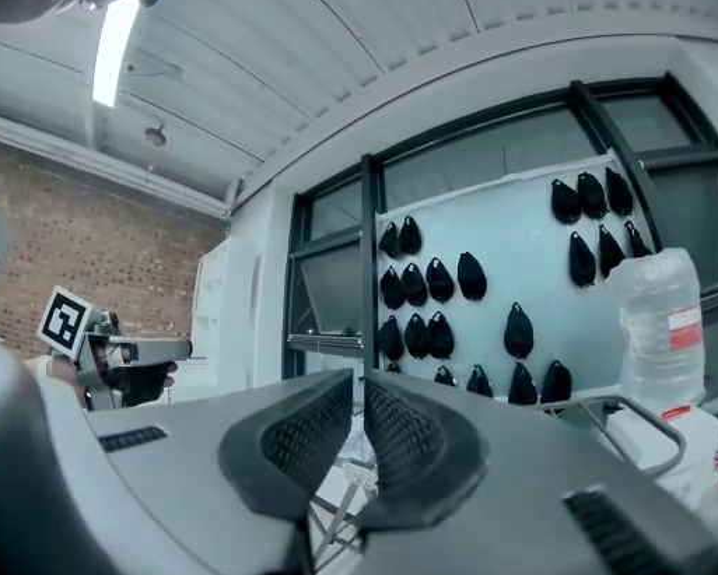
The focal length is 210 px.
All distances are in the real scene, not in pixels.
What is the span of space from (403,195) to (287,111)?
1235mm

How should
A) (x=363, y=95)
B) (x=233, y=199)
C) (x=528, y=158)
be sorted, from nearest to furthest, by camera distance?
(x=528, y=158), (x=363, y=95), (x=233, y=199)

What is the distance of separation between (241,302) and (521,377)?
193.2 centimetres

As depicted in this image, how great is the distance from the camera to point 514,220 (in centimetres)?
98.9

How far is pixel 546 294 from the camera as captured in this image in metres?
0.866

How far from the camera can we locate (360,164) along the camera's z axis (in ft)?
5.573

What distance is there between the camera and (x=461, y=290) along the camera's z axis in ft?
3.719

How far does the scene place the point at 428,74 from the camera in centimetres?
95.4

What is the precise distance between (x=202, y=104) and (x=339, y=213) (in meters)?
1.614

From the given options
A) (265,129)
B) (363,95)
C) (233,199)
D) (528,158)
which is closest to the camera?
(528,158)

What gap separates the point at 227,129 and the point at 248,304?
164.7 centimetres

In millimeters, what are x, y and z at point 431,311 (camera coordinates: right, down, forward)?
(434, 146, 1233)

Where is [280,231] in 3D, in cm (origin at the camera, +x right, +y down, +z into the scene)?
(-77.0, -54.0, 196.2)

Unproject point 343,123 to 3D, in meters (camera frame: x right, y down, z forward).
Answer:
(-0.123, -1.267, 1.372)

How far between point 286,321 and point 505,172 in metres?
2.090

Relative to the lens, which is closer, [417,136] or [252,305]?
[417,136]

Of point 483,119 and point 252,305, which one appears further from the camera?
point 252,305

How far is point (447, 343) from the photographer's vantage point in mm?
1087

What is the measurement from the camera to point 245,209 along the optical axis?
236.0 centimetres

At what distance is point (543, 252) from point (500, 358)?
60.1cm

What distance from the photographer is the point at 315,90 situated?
4.021ft

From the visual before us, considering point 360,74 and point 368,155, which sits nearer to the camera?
point 360,74

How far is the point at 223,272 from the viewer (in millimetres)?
1540
